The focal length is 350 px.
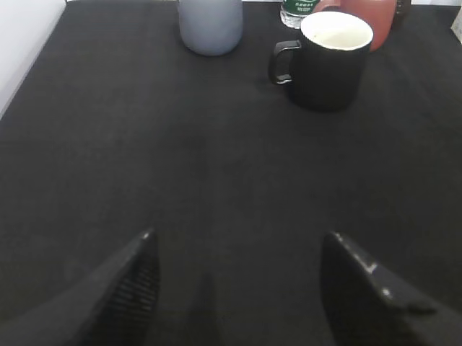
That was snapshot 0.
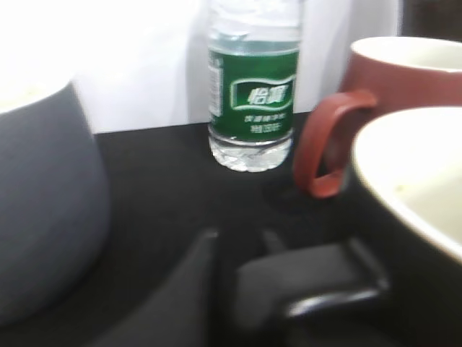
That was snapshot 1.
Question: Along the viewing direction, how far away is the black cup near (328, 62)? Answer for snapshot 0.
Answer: roughly 0.393 m

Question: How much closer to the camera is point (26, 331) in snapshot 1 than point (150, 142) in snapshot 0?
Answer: 0.257 m

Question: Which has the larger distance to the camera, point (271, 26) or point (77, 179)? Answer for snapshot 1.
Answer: point (271, 26)

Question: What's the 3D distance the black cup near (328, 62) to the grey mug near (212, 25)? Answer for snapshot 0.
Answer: roughly 0.167 m

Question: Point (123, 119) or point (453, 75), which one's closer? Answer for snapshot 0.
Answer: point (123, 119)

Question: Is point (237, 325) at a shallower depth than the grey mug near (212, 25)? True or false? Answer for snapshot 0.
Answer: true

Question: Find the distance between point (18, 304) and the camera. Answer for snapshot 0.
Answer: roughly 0.275 m

